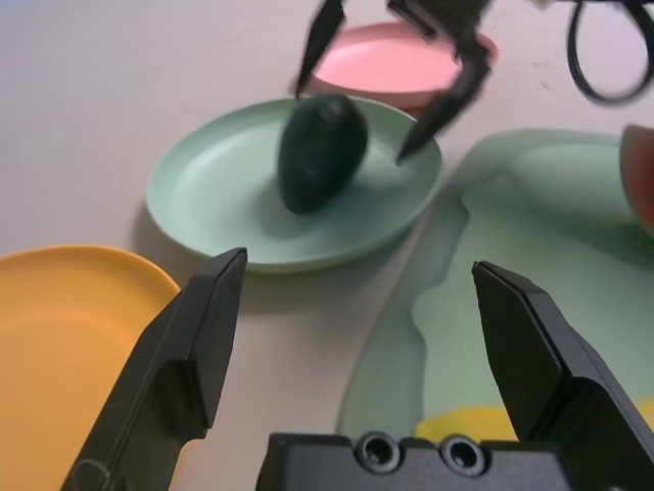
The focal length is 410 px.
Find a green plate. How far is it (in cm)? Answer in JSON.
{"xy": [184, 193], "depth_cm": 27.6}
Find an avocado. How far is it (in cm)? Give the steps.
Location: (322, 154)
Edge pixels: (290, 210), (346, 97)
Span in the image = sqrt((346 - 290)**2 + (210 - 97)**2) = 126 px
Real span ~ 7.6 cm
Distance from the camera = focal length * real span / span in the image = 410 * 7.6 / 126 = 24.7 cm
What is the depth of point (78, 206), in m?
0.305
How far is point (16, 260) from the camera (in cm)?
23.6
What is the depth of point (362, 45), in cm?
44.3
